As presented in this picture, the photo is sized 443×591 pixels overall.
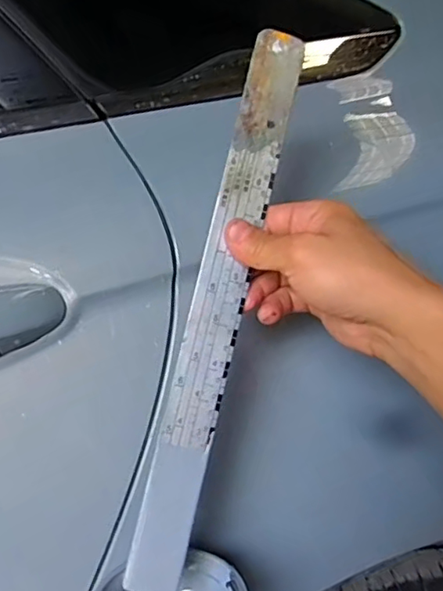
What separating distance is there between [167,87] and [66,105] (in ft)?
0.277

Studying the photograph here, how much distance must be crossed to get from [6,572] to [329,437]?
1122 mm

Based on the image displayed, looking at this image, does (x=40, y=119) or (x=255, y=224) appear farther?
(x=40, y=119)

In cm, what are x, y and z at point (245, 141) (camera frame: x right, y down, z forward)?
(1.5, -9.6, 35.7)

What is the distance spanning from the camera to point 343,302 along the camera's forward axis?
0.311 metres

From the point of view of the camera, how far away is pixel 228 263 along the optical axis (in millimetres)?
352

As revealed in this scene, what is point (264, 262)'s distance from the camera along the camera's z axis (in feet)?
1.104

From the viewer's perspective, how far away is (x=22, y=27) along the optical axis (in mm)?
455

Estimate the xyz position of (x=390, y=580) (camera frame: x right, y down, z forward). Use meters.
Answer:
(0.161, 0.272, 0.546)

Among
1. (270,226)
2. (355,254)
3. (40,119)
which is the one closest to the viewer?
(355,254)

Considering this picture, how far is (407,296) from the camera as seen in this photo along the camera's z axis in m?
0.293

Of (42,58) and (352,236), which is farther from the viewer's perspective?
(42,58)

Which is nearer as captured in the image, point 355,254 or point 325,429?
point 355,254

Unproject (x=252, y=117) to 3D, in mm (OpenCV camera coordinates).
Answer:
(19, -111, 360)

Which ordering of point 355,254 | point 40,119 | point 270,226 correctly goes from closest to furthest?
point 355,254 < point 270,226 < point 40,119

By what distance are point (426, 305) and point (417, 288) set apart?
0.013 metres

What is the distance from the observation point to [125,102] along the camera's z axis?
46.3 cm

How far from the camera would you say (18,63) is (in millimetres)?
447

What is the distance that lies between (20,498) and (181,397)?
117.3 centimetres

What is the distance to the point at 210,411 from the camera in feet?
1.129

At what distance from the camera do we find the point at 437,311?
28.8 centimetres

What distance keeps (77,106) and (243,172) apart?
0.175 metres

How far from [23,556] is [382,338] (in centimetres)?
126.5
